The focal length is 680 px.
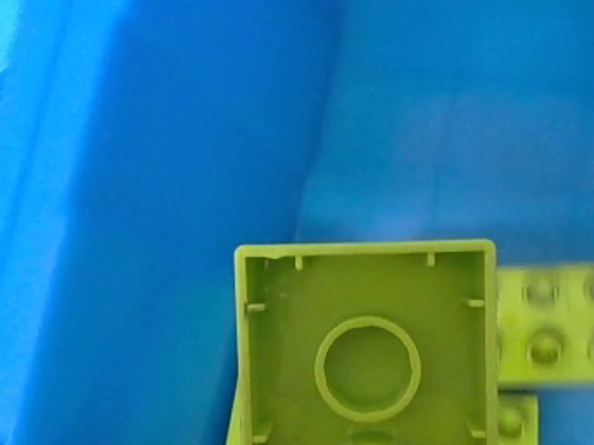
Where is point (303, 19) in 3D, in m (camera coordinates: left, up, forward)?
(-0.002, 0.059, 0.200)

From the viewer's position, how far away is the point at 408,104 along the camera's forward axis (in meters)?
0.219

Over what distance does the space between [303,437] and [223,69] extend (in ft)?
0.341

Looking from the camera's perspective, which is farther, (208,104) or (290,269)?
(208,104)

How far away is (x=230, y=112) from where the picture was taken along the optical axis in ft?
0.554

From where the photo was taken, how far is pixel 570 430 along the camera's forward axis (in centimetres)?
18.3

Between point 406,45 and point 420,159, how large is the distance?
39mm

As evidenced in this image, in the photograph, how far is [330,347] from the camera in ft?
0.269

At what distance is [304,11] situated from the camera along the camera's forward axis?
0.659 ft

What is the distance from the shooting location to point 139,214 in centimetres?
13.9

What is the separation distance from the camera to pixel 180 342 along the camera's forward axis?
160 millimetres

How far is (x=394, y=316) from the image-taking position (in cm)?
8.1

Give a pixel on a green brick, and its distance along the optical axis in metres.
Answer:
(365, 397), 0.082 metres

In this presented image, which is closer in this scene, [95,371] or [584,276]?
[95,371]

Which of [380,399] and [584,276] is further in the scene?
[584,276]

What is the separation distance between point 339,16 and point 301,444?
0.563 ft

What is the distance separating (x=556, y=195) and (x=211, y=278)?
0.347ft

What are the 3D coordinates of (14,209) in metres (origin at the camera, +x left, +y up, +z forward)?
(0.049, 0.002, 0.123)
